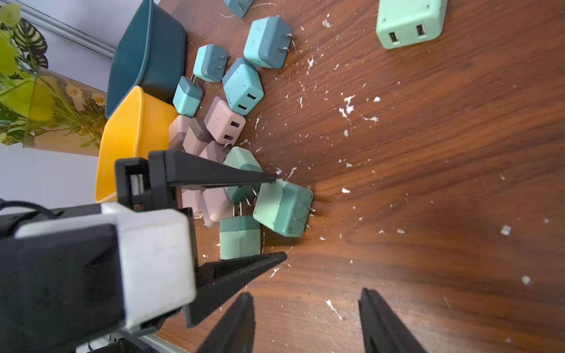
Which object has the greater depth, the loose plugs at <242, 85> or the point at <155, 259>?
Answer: the loose plugs at <242, 85>
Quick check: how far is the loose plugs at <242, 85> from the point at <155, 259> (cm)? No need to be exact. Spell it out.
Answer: twenty-two centimetres
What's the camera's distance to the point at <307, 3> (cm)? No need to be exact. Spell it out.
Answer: twenty-five centimetres
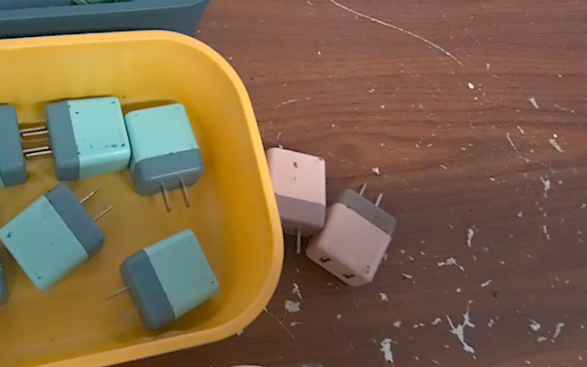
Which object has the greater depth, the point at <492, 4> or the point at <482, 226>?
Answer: the point at <492, 4>
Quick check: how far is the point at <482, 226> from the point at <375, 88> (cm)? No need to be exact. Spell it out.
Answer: twelve centimetres
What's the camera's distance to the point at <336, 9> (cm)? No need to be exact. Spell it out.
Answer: forty-two centimetres
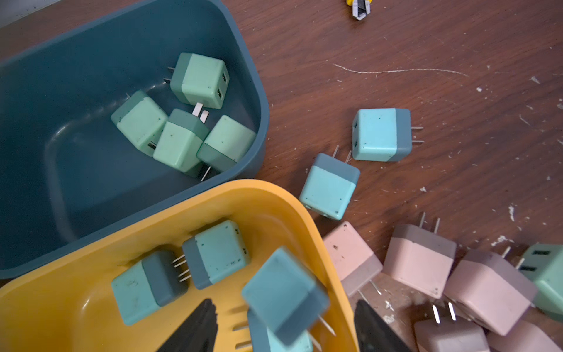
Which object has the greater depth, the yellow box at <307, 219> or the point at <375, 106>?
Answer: the point at <375, 106>
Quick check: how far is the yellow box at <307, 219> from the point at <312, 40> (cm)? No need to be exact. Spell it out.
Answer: twenty-one centimetres
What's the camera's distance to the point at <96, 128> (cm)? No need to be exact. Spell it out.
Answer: twenty-two centimetres
